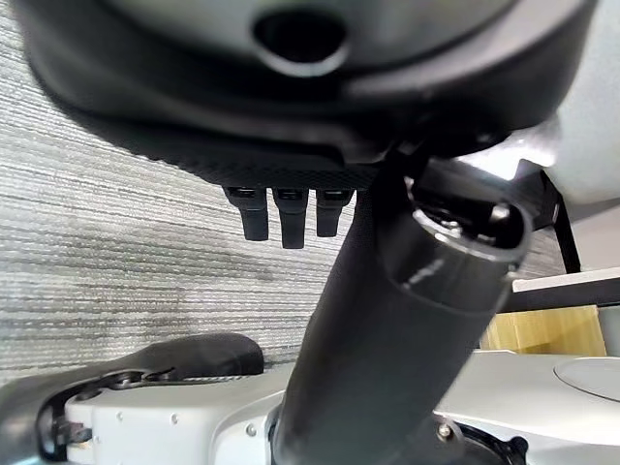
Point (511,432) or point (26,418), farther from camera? point (26,418)
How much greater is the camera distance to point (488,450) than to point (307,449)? roughly 3.7 cm
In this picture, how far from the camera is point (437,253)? roughly 4.7 cm
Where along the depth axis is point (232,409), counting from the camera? roughly 13.0 cm
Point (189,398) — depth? roughly 14.3 cm
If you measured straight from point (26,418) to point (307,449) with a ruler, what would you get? roughly 15.1 cm
